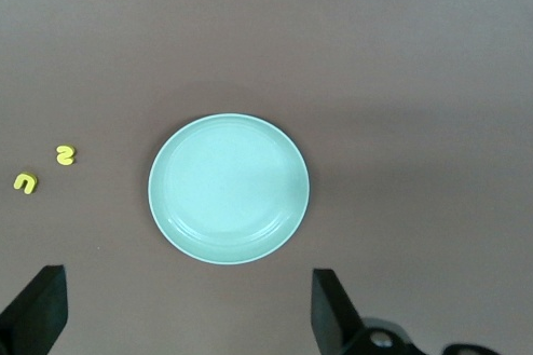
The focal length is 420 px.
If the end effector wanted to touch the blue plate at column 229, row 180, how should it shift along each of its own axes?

2.5 cm to the right, then 5.2 cm down, then 36.3 cm forward.

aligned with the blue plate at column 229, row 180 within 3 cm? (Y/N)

N.

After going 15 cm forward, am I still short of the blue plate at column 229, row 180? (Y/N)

Y.

